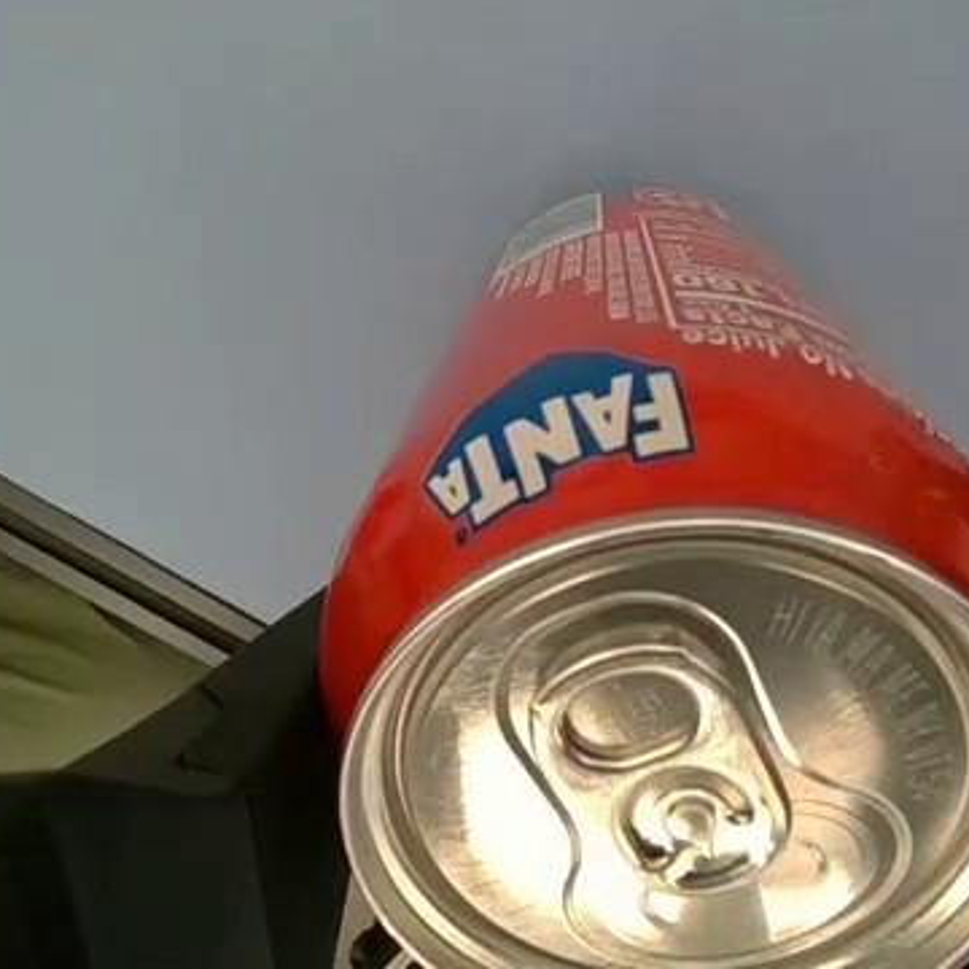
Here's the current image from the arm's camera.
State the distance between the gripper fingertips and the Fanta can located at (682, 647). In millimeters, please. Number only. Answer: 45
